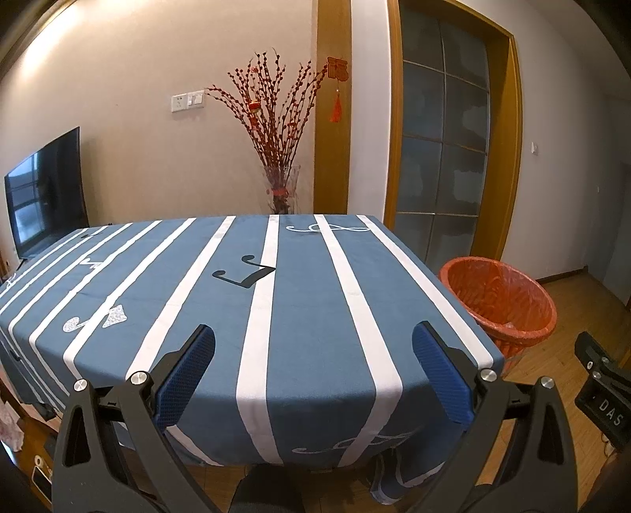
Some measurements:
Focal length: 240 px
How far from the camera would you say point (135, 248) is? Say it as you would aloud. Forty-seven centimetres.
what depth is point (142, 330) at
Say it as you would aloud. Twenty-four centimetres.
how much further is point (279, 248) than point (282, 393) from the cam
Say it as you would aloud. Thirty centimetres.
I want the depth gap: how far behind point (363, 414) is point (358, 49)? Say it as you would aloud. Sixty centimetres.
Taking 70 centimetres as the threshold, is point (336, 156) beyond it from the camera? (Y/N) Y.
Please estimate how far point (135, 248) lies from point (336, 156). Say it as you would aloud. Eighty-seven centimetres.
